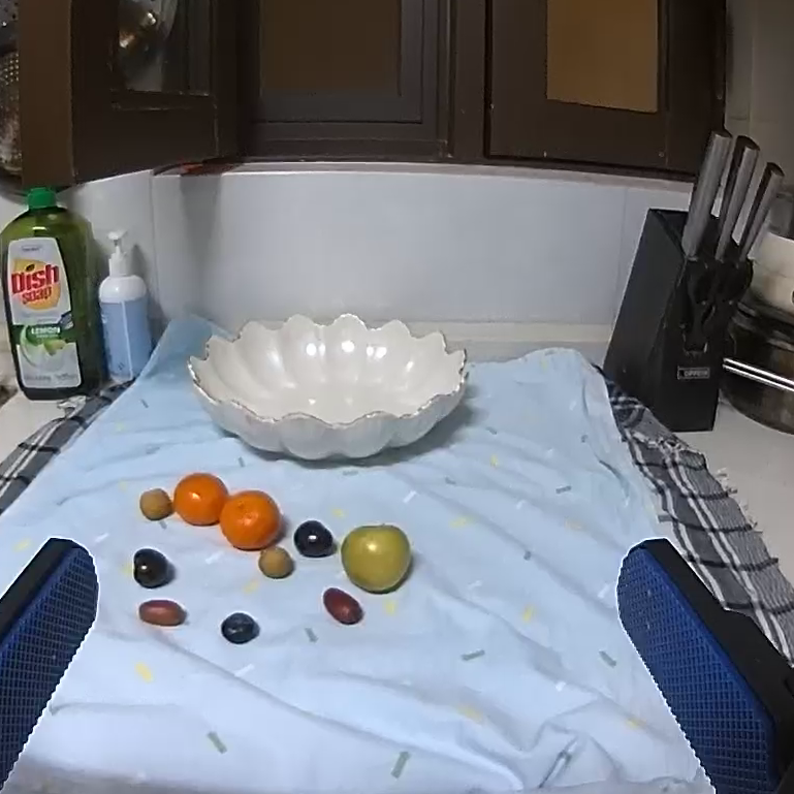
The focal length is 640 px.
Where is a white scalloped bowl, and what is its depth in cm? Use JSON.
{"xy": [306, 389], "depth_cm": 72.6}
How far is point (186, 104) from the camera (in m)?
0.62
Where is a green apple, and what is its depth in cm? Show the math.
Location: (375, 552)
Edges: (342, 558), (411, 558)
Apparent span = 411 - 342 = 69 px
True span ≈ 4.7 cm
Distance from the camera = focal length × true span / apparent span = 640 × 4.7 / 69 = 43.6 cm
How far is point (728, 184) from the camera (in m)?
0.52
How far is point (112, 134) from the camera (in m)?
0.50
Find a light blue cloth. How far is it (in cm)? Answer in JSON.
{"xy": [489, 729], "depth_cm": 29.6}
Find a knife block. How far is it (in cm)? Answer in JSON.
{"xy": [667, 347], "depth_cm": 62.3}
